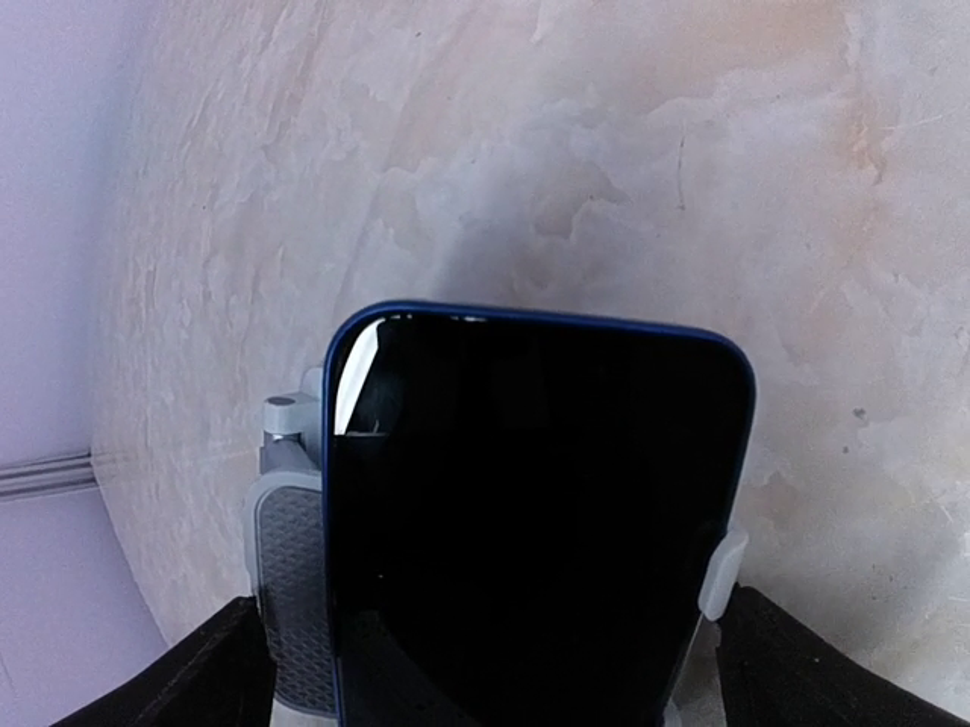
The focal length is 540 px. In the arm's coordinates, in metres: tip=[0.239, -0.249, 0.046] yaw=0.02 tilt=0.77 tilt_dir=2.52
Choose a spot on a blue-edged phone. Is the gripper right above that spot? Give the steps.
Blue-edged phone: pixel (531, 515)
Going straight down, the gripper lands at: (492, 629)
Error right in the picture ≈ 0.012 m
Error up in the picture ≈ 0.026 m
Picture right, in the arm's axes = (cos(yaw), sin(yaw)) = (cos(0.02), sin(0.02)) = (1.000, 0.020)
Picture up, in the arm's axes = (-sin(yaw), cos(yaw)) = (-0.020, 1.000)
Move = error right × picture right + error up × picture up = 0.012 × (1.000, 0.020) + 0.026 × (-0.020, 1.000) = (0.011, 0.026) m
Goal = tip + move = (0.239, -0.249) + (0.011, 0.026) = (0.250, -0.223) m
Distance to move = √(0.011² + 0.026²) = 0.028 m
Lined up (within 0.02 m)? 0.028 ≥ 0.02, so no
